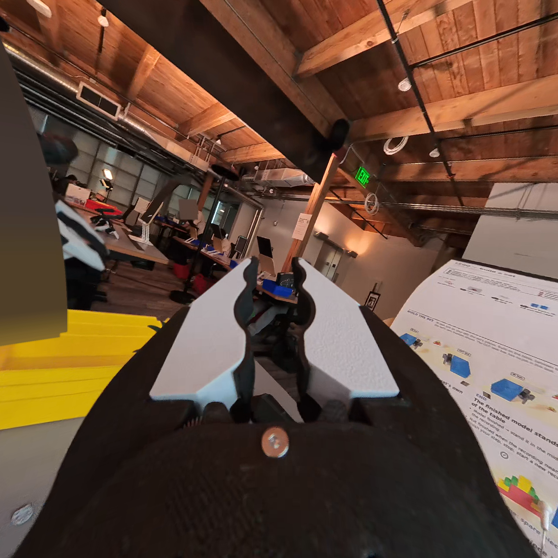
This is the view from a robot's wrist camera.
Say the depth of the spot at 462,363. ~0.35 m.
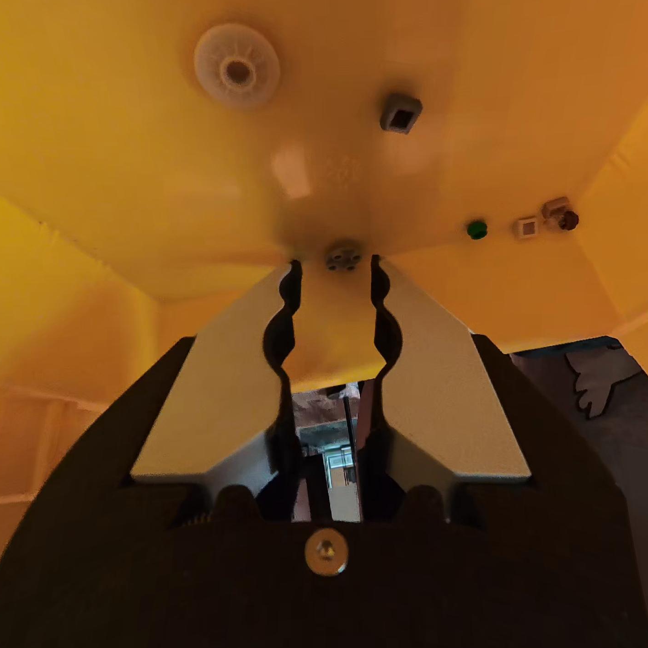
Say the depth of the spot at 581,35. ~0.08 m.
